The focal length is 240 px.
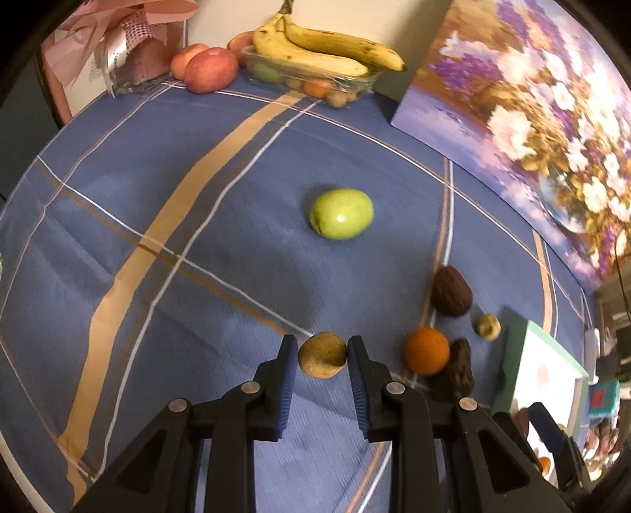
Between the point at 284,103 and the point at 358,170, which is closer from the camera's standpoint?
the point at 358,170

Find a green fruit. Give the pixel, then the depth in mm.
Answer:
[342, 214], 165 mm

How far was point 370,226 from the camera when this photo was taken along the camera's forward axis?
20.1cm

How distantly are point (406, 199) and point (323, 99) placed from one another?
0.179 m

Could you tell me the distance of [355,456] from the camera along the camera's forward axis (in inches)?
5.39

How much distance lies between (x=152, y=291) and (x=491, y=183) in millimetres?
423

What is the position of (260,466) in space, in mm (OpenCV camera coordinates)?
(-40, 127, 122)

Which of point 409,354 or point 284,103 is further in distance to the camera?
point 284,103

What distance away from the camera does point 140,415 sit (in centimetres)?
11.4

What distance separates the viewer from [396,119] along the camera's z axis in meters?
0.263

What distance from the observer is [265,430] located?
0.062 meters

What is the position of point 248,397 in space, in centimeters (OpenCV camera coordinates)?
(-2.3, 3.9, 6.9)

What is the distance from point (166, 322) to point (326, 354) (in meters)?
0.114

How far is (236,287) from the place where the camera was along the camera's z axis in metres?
0.161

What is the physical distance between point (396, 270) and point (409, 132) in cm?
21.6

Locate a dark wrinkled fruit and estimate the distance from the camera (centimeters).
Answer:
(454, 371), 14.6 centimeters

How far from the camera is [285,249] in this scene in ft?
0.585

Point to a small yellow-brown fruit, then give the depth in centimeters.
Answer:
(323,354), 11.0 centimeters

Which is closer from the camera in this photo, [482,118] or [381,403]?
[381,403]

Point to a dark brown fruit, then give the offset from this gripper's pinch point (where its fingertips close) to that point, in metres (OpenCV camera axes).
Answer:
(451, 290), offset (0.105, -0.024, 0.041)

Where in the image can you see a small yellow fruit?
(488, 326)

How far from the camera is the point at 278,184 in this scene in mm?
196
